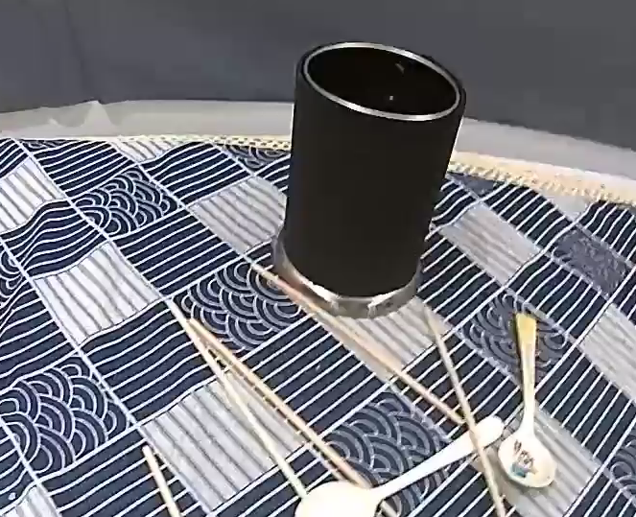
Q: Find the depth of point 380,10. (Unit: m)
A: approx. 0.554 m
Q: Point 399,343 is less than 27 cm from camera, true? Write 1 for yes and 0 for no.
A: 0
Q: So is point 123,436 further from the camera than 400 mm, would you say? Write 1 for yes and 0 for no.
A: 0
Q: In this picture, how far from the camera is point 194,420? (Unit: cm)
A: approx. 34.3 cm
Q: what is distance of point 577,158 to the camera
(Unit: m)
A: approx. 0.661 m
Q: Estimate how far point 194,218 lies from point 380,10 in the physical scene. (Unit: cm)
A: approx. 28.8 cm
